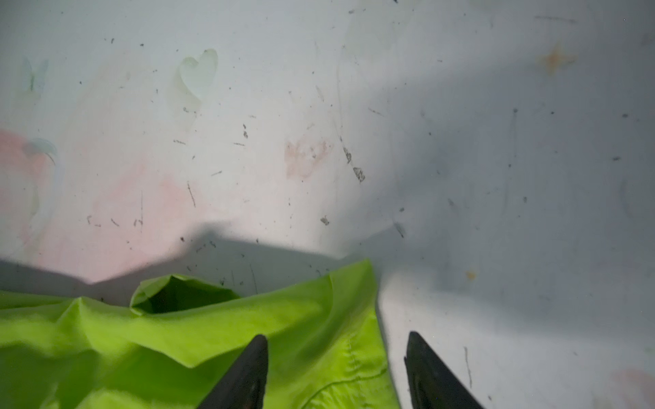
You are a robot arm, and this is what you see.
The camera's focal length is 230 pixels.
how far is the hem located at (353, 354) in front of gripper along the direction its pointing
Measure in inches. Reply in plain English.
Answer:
The approach depth from the fingertips to the hem located at (353, 354) is about 0.7 in.
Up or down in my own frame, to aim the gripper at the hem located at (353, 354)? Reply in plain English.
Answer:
For pointing at the hem located at (353, 354), the required vertical shift in the tool frame is down.
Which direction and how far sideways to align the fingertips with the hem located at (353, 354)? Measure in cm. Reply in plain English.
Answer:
The left/right displacement of the hem located at (353, 354) relative to the tool tip is 1.3 cm to the right.
